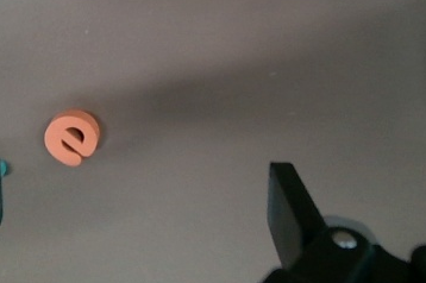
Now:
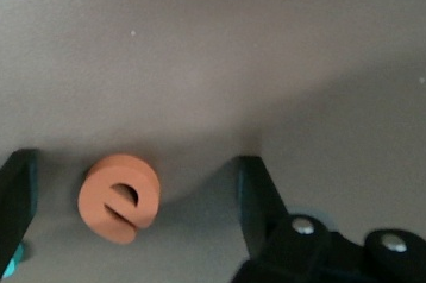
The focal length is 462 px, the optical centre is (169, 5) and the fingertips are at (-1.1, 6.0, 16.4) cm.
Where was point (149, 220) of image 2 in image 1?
[90, 151]
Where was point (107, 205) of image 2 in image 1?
[63, 140]
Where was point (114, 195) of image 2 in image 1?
[68, 134]
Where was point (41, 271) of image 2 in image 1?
[17, 181]
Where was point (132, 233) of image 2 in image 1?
[79, 159]
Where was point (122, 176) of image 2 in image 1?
[74, 123]
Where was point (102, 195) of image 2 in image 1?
[60, 134]
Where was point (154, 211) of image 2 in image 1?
[94, 146]
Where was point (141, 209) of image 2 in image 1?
[85, 144]
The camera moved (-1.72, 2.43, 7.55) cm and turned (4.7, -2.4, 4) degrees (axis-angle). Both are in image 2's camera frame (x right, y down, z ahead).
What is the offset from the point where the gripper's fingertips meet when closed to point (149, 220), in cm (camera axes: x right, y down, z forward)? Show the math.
Same point in image 1: (90, 151)
Lens distortion: small
Corrected for the turn = (90, 151) rotated by (-4.7, 2.4, -4) degrees = (120, 198)
Parallax in x = 120 - 149 = -29 px
Pixels from centre = 120 - 169 = -49 px
Depth = (focal length * move right - pixels from centre * move ahead) / parallax = (462 * (-1.72) - (-49) * 7.55) / (-29) = (-794.64 - (-369.95)) / (-29) = -424.69 / (-29) = 14.6 cm
Right of the camera = (x - centre x) * depth / focal length = (149 - 169) * 14.6 / 462 = -0.6 cm
Down from the camera = (y - centre y) * depth / focal length = (220 - 5) * 14.6 / 462 = 6.8 cm
Offset = (right, down, depth) - fingertips = (-0.6, 6.8, 14.6) - (-1.1, 6.0, 16.4) = (0.5, 0.8, -1.8) cm
If I closed now, would that point be between the fingertips? yes
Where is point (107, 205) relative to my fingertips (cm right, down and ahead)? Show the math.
Same point in image 1: (63, 140)
Lens distortion: small
Corrected for the turn = (63, 140) rotated by (-4.7, 2.4, -4) degrees = (92, 188)
Parallax in y = 188 - 205 = -17 px
Pixels from centre = 188 - 5 = 183 px
Depth = (focal length * move down - pixels from centre * move ahead) / parallax = (462 * 2.43 - 183 * 7.55) / (-17) = (1122.66 - 1381.65) / (-17) = -258.99 / (-17) = 15.2 cm
Right of the camera = (x - centre x) * depth / focal length = (107 - 169) * 15.2 / 462 = -2.0 cm
Down from the camera = (y - centre y) * depth / focal length = (205 - 5) * 15.2 / 462 = 6.6 cm
Offset = (right, down, depth) - fingertips = (-2.0, 6.6, 15.2) - (-1.1, 6.0, 16.4) = (-0.9, 0.6, -1.2) cm
If I closed now, would that point be between the fingertips? yes
